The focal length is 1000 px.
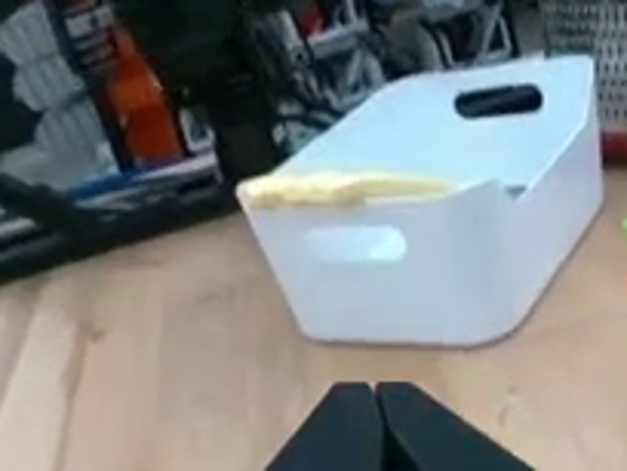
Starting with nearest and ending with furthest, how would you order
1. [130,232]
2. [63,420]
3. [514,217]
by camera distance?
[514,217] < [63,420] < [130,232]

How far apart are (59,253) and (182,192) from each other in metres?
0.108

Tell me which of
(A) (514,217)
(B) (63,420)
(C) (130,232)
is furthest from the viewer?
(C) (130,232)

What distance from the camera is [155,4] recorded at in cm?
56.2

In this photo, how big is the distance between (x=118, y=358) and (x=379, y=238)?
0.693 feet

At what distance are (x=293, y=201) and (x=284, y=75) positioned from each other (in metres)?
0.312

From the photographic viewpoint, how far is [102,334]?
2.064 feet

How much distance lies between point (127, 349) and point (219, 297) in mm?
70

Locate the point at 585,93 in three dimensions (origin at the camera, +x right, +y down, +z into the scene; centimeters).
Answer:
(15.0, -7.8, 56.3)

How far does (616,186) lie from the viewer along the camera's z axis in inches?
24.23

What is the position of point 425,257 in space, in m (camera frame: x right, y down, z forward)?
(0.050, 0.010, 0.451)

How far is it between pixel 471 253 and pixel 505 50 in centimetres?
208.3

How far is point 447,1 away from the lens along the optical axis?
93.90 inches

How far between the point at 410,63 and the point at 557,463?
2.132 meters

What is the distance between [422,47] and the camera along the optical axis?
2.422 metres

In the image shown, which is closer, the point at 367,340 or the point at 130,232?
the point at 367,340

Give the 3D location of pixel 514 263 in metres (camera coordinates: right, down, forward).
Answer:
(0.096, 0.014, 0.484)

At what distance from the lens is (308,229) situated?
474 mm

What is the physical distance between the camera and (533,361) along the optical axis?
456 mm

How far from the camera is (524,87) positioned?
597mm

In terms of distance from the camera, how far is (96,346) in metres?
0.617
